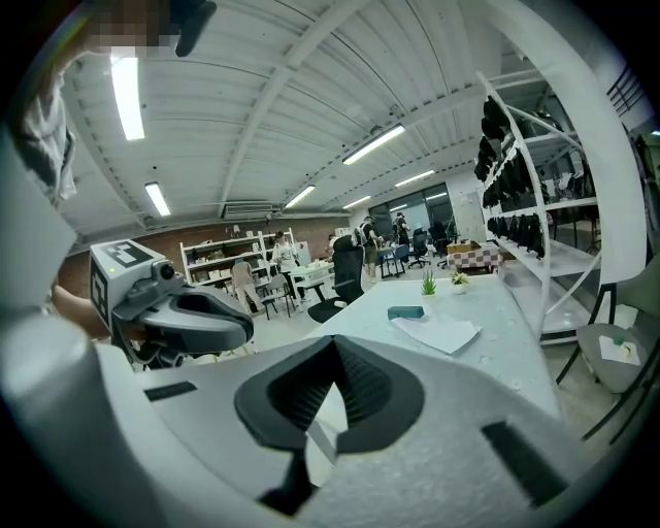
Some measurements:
> Camera distance of pixel (x=371, y=137)?
2.38 m.
> Camera distance of pixel (x=337, y=304)?
1.58 m.
> Camera distance of pixel (x=364, y=159)?
3.24 m.
> Camera distance of the stapler at (x=404, y=312)?
0.43 m.
